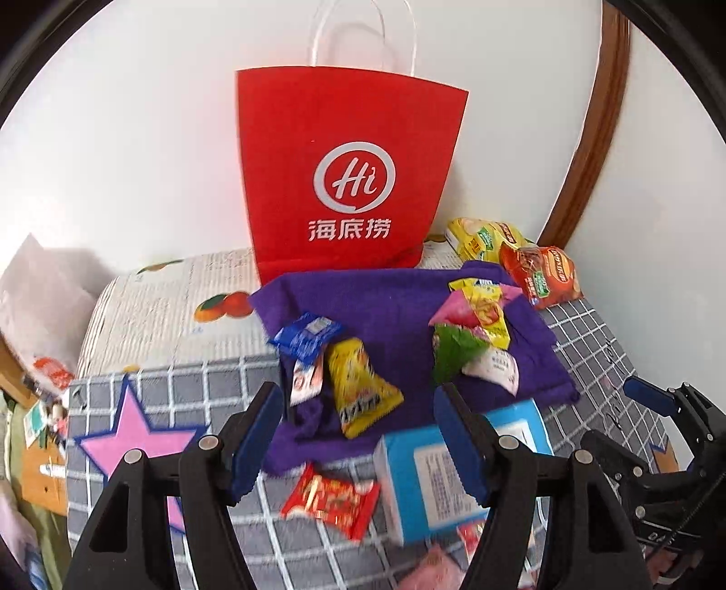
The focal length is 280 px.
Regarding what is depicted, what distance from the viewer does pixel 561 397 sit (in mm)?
261

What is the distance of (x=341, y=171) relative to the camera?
0.814ft

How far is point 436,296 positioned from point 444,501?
0.262 m

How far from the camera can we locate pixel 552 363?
28.9 cm

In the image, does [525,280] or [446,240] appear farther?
[446,240]

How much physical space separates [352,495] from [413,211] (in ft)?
0.987

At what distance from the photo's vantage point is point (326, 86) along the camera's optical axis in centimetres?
17.5

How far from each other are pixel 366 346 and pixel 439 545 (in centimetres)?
22.4

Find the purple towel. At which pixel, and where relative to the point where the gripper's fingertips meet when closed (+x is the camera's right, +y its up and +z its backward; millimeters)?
[390,304], offset (42, 48, -221)

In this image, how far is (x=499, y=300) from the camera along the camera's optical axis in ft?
1.014

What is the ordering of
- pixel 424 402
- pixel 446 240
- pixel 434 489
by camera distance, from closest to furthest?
pixel 434 489 < pixel 424 402 < pixel 446 240

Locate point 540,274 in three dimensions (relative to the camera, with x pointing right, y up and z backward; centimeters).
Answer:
(29.5, 6.6, -37.7)

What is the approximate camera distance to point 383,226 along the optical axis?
31.6 centimetres

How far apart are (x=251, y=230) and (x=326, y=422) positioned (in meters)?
0.213

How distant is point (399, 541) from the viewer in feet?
0.496

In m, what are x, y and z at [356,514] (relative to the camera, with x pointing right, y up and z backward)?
(-0.001, -0.160, -0.182)

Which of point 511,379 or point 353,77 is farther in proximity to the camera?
point 511,379

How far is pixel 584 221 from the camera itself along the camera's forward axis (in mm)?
497
